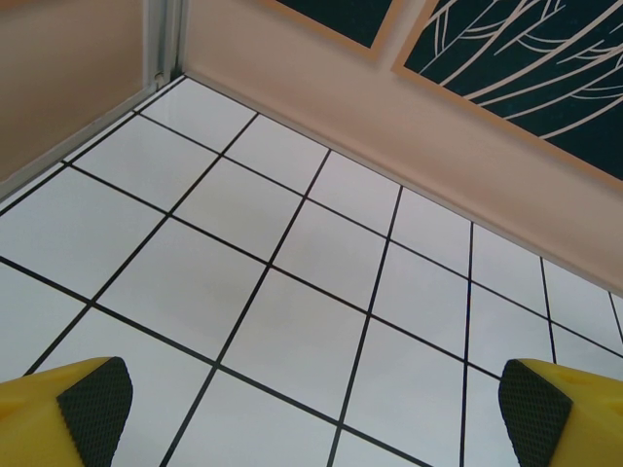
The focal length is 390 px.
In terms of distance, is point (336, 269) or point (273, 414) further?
point (336, 269)

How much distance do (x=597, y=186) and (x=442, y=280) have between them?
0.739ft

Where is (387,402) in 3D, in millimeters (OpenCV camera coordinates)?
(61, 131, 300)

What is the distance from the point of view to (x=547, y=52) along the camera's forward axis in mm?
373

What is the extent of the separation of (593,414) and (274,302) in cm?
27.0

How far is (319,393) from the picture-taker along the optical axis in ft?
0.94

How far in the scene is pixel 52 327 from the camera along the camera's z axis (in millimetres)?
256

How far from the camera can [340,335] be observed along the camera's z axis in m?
0.32

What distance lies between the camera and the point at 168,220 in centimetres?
33.7

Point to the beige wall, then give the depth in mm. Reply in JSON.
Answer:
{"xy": [409, 127], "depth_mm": 470}

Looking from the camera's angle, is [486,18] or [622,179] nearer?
[486,18]

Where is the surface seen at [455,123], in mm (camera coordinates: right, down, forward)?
(170, -132, 448)

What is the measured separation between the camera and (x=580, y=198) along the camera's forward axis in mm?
459

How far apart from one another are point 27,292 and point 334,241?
0.832 feet

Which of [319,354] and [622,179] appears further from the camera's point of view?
[622,179]

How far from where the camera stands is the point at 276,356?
0.965 feet

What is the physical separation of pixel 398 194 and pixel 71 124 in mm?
360

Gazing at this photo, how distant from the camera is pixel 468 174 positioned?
0.48 meters
